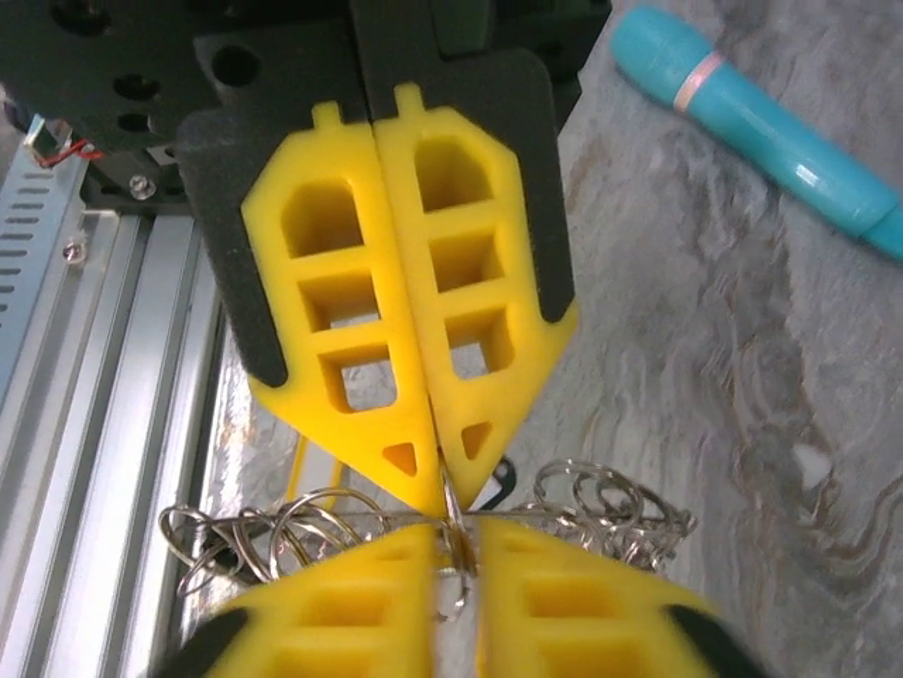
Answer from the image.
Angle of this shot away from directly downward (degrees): 26
